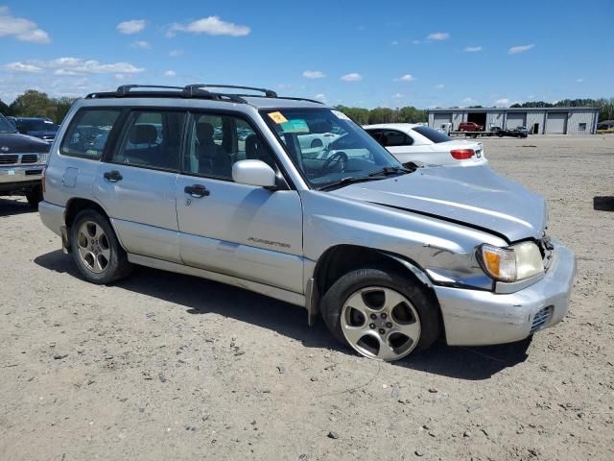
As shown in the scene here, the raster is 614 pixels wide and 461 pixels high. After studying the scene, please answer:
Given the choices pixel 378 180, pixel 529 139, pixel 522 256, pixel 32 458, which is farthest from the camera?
pixel 529 139

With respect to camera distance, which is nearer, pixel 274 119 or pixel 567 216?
pixel 274 119

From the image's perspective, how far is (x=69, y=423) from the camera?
9.87 feet

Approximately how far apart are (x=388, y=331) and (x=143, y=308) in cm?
234

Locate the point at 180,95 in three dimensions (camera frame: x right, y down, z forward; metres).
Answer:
(-1.13, -1.21, 4.69)

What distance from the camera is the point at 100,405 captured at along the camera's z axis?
3184 mm

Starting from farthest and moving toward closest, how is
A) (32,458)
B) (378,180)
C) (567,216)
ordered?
1. (567,216)
2. (378,180)
3. (32,458)

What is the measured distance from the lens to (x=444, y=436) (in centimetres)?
288

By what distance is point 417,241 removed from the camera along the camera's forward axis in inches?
131

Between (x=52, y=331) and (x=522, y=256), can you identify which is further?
(x=52, y=331)

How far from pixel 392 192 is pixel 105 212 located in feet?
9.56

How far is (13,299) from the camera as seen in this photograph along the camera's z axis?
5047mm

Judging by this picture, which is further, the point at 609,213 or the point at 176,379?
the point at 609,213

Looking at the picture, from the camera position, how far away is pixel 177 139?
15.0 feet

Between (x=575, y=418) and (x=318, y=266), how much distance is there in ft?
6.06

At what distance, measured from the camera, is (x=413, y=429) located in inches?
115

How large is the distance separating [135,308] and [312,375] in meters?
2.02

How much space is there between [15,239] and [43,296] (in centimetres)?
296

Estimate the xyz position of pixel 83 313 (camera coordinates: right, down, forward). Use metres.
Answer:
(-1.98, 0.74, 4.64)

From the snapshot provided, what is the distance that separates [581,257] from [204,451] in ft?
16.6

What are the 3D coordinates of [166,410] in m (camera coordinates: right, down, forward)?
(-0.84, 1.08, 3.13)

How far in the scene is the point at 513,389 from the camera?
3.33 meters

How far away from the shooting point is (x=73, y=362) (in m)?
3.74
